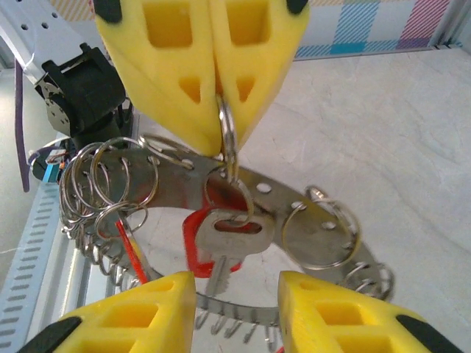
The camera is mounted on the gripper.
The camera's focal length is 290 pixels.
<question>For alignment with the metal strip at (20, 290), how much vertical motion in the tool frame does the gripper need?
(A) down 17cm (B) up 17cm</question>
<answer>A</answer>
<question>What is the projected distance from the fingertips to the metal strip at (20, 290) along the approach direction?
(A) 23cm (B) 55cm (C) 36cm (D) 15cm</question>
<answer>D</answer>
<question>How far left/right must the TCP travel to sit in line with the metal strip at (20, 290)?
(A) right 23cm (B) left 23cm</question>
<answer>B</answer>
